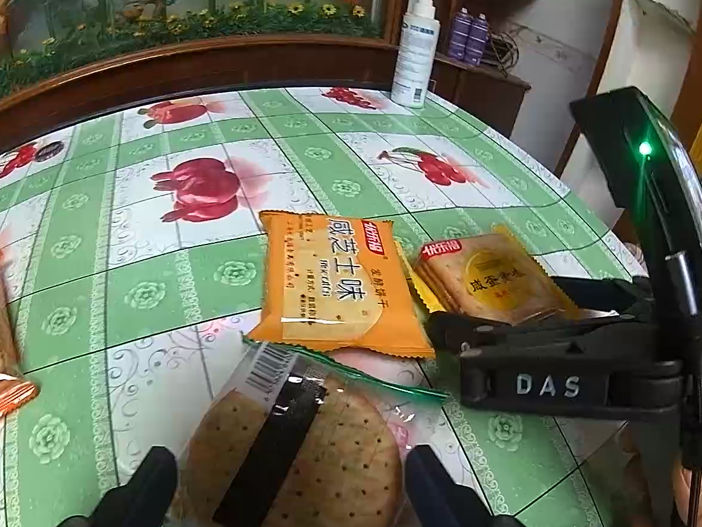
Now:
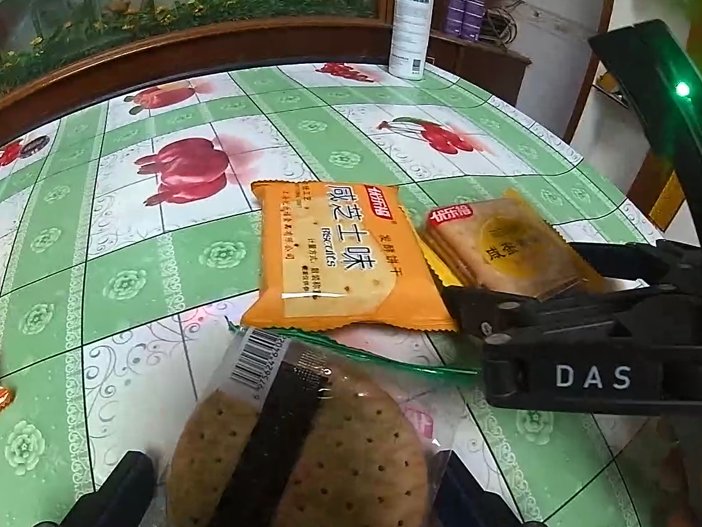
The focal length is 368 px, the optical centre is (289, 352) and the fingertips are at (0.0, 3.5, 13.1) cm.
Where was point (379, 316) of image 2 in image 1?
[365, 343]
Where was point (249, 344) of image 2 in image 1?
[262, 355]
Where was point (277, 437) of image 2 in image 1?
[282, 433]
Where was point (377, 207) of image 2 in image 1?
[371, 242]
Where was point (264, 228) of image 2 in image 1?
[269, 256]
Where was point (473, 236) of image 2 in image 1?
[459, 269]
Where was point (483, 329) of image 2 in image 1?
[462, 348]
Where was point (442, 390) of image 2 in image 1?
[422, 402]
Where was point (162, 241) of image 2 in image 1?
[180, 257]
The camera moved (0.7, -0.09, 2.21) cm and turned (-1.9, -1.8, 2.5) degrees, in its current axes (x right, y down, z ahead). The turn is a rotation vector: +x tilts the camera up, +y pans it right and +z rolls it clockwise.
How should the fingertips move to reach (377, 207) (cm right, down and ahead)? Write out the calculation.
Match in image 1: (371, 242)
Lens distortion: too large to triangulate
Depth by eye: about 16.0 cm
Right of the camera: about 4.1 cm
Down from the camera: about -6.8 cm
From the fingertips = (right, down, depth) - fingertips = (4.1, -6.8, 16.0) - (0.0, 3.5, 13.1) = (4.1, -10.3, 2.9) cm
If I closed now, would that point be between the fingertips? no
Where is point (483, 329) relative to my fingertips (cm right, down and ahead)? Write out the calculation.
Match in image 1: (462, 348)
Lens distortion: too large to triangulate
Depth by eye: about 12.0 cm
Right of the camera: about 7.0 cm
Down from the camera: about -0.8 cm
From the fingertips = (right, down, depth) - fingertips = (7.0, -0.8, 12.0) - (0.0, 3.5, 13.1) = (7.0, -4.3, -1.1) cm
If I closed now, would that point be between the fingertips? no
